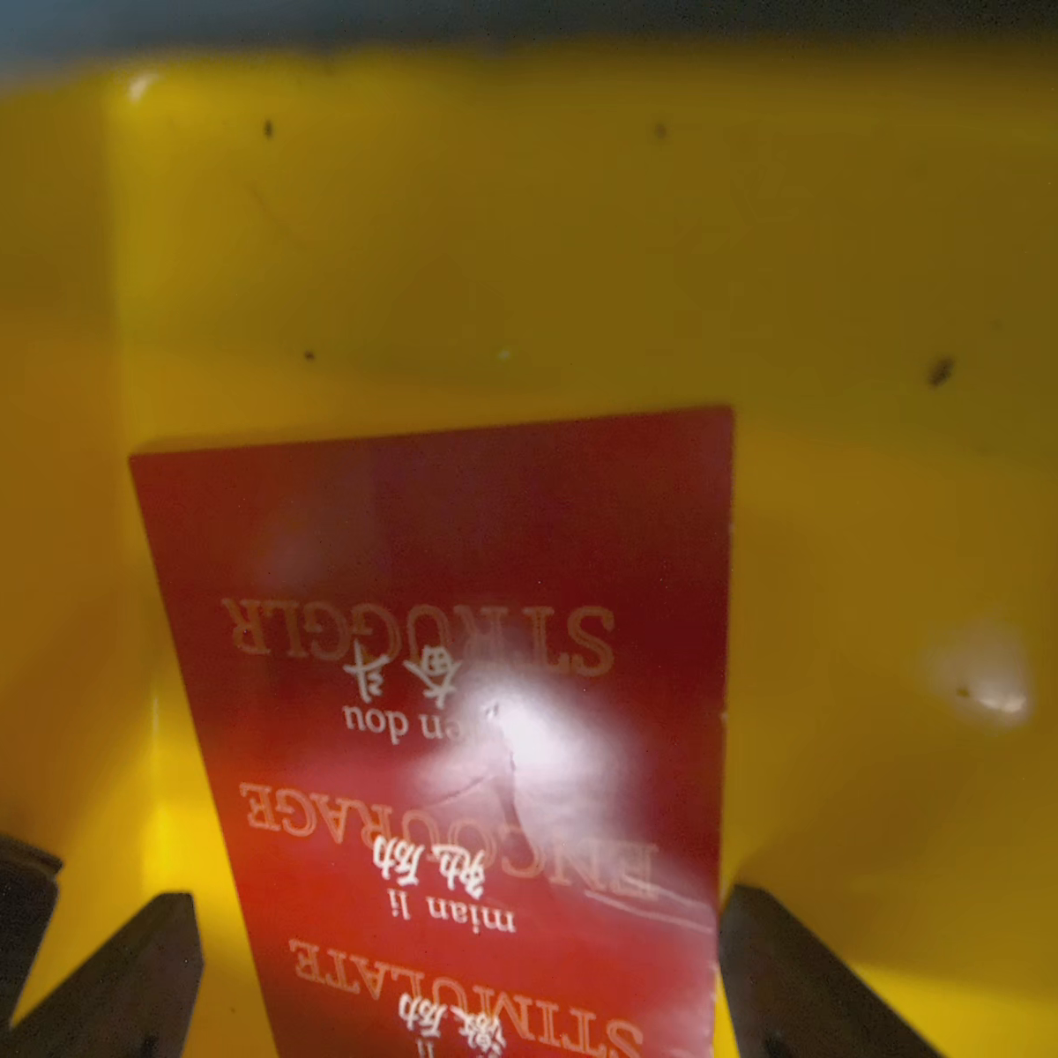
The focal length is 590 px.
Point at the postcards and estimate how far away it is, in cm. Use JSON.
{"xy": [436, 567], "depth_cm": 8.4}
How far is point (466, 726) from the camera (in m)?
0.09
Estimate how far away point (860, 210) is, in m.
0.07
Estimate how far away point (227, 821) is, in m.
0.10
